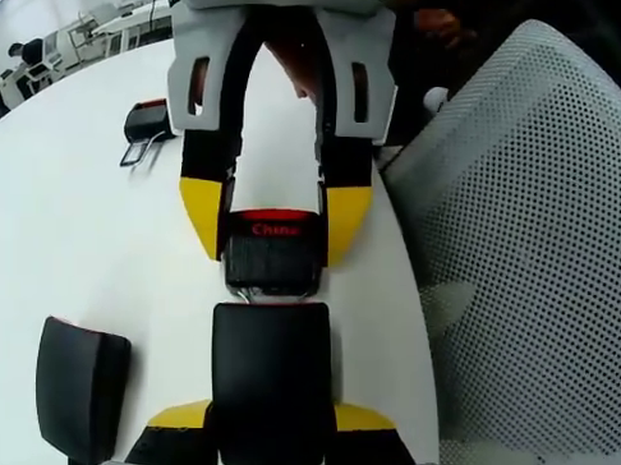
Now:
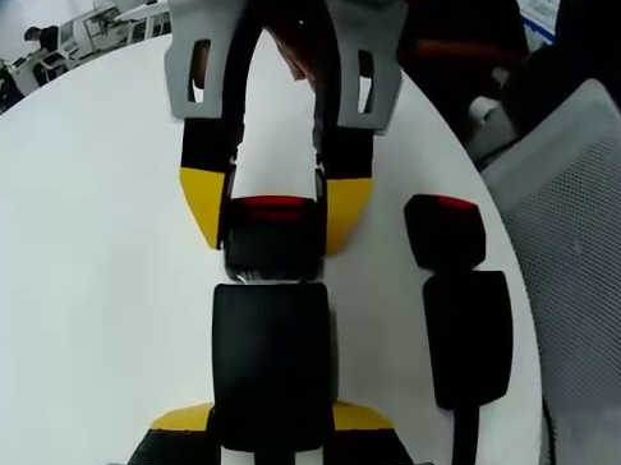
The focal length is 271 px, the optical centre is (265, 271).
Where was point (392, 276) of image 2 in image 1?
[212, 310]
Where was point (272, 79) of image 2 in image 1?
hidden
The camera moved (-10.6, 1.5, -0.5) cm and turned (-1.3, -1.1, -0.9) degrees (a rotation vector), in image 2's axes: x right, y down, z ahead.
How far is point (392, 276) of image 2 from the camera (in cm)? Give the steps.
Same point in image 1: (212, 310)
Lens distortion: too large to triangulate
Depth ≈ 15.4 cm
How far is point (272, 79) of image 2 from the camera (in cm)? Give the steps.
Same point in image 1: hidden, so can't triangulate
Depth ≈ 24.1 cm
